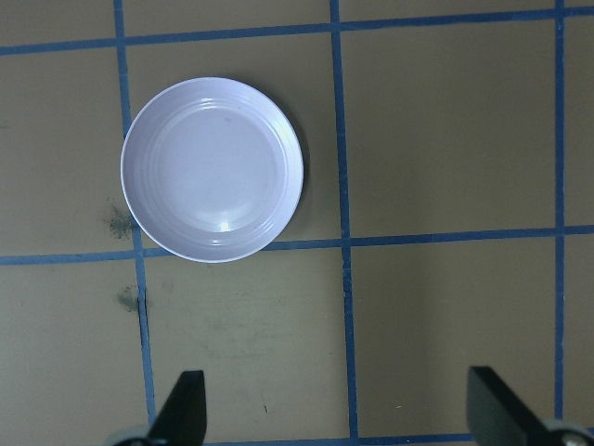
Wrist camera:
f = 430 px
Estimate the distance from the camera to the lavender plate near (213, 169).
484 mm
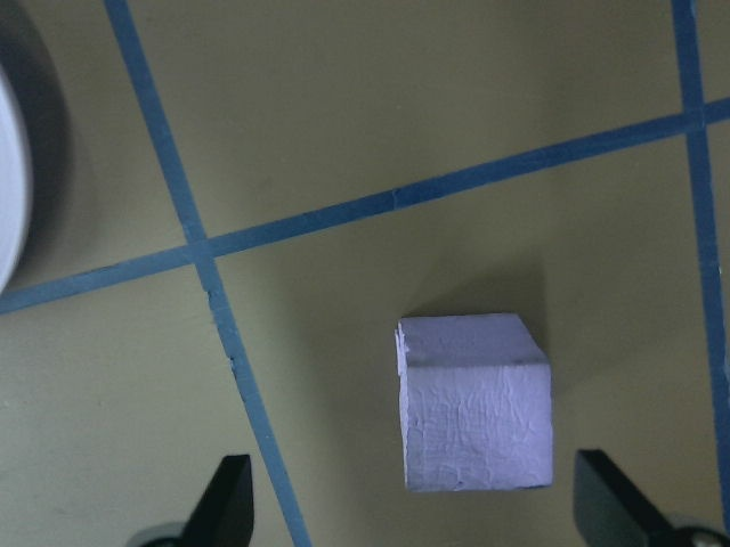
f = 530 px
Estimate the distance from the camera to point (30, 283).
261 mm
